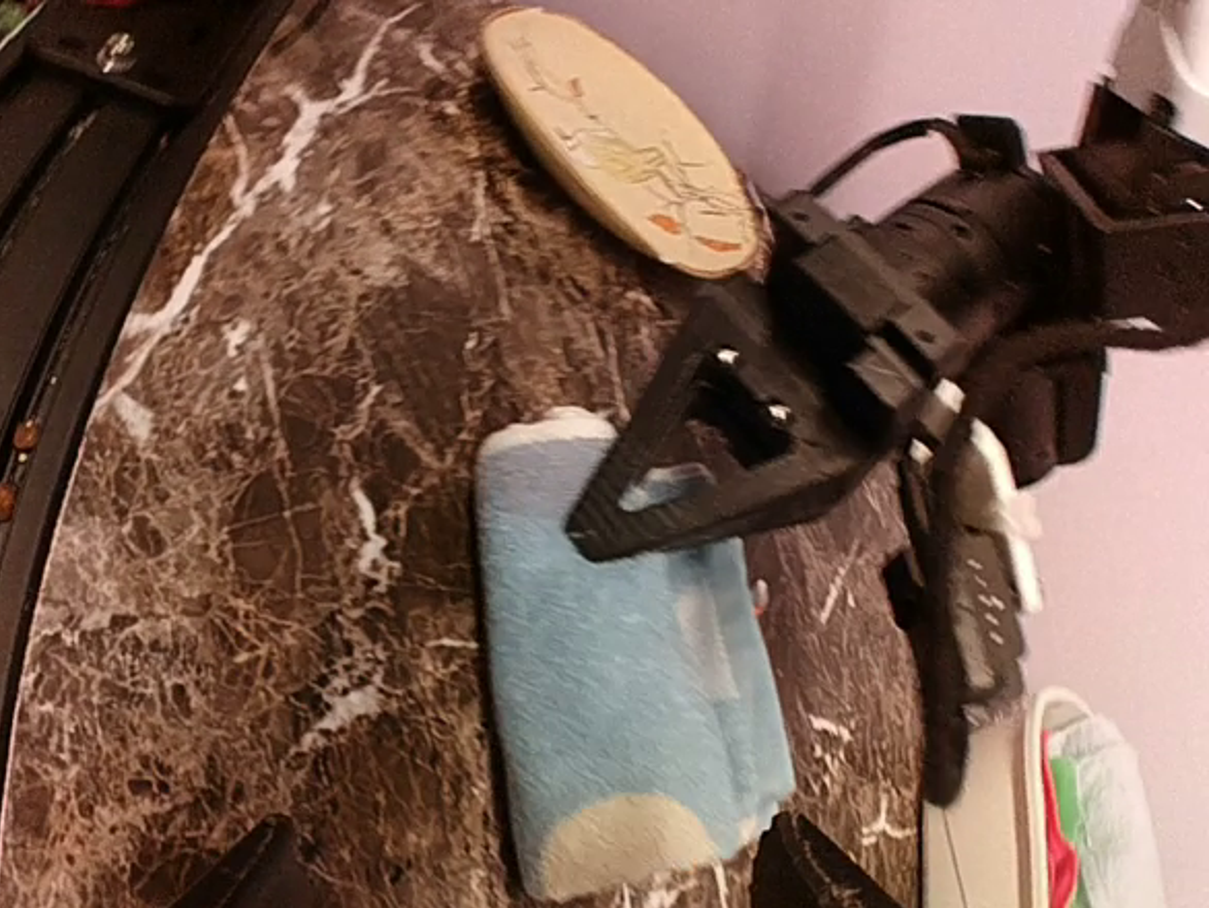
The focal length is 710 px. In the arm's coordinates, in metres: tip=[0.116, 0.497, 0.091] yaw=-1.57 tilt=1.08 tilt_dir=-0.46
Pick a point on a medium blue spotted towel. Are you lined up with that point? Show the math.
Medium blue spotted towel: pixel (642, 737)
Going straight down, the gripper lands at: (312, 835)
Offset right in the picture ~ 0.066 m
Offset up in the picture ~ 0.026 m
Picture right, in the arm's axes = (cos(yaw), sin(yaw)) = (cos(-1.57), sin(-1.57)) = (0.001, -1.000)
Picture up, in the arm's axes = (-sin(yaw), cos(yaw)) = (1.000, 0.001)
Move = offset right * picture right + offset up * picture up = 0.066 * (0.001, -1.000) + 0.026 * (1.000, 0.001) = (0.026, -0.066) m
Goal = tip + move = (0.116, 0.497) + (0.026, -0.066) = (0.142, 0.431) m
Distance to move = sqrt(0.026**2 + (-0.066)**2) = 0.071 m
Lined up (within 0.02 m)? 0.071 >= 0.02, so no
